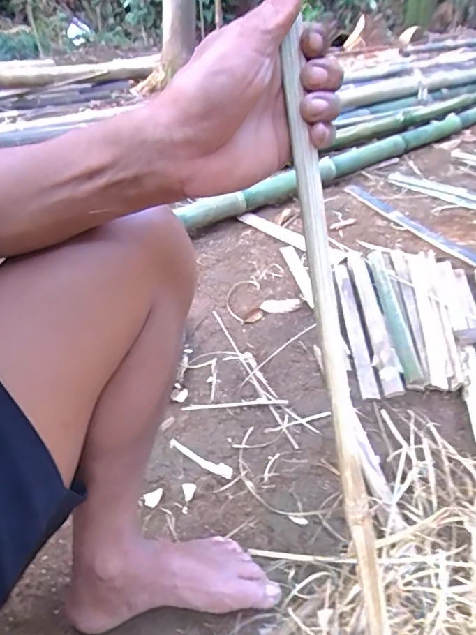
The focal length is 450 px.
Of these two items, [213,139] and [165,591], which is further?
[165,591]

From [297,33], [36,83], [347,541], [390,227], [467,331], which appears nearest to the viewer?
[297,33]

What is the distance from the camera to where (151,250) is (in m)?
0.331

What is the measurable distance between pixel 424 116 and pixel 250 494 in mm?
1823

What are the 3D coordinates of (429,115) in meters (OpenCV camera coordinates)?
(0.790, -0.833, 1.838)

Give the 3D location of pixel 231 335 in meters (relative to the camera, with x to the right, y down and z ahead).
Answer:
(-0.013, 0.037, 0.895)

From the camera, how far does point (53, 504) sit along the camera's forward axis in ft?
1.164

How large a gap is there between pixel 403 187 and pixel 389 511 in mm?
1121

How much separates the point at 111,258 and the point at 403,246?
1.004 metres

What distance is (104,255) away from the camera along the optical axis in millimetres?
312

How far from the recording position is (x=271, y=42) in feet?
0.731

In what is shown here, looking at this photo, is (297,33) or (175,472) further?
(175,472)

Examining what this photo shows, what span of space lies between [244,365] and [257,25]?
0.633 metres

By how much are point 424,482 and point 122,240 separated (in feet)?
1.766

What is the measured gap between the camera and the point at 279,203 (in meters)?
1.321

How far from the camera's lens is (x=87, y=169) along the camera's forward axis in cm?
26.2

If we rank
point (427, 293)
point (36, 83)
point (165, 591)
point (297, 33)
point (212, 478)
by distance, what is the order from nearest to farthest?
point (297, 33) → point (165, 591) → point (212, 478) → point (427, 293) → point (36, 83)

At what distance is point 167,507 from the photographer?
611mm

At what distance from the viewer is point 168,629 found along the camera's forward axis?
1.627ft

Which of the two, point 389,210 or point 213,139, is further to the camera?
point 389,210

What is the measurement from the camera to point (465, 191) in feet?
4.252

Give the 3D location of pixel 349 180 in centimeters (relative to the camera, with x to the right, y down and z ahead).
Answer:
(37.6, -46.4, 150.7)

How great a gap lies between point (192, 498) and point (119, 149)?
1.657 feet
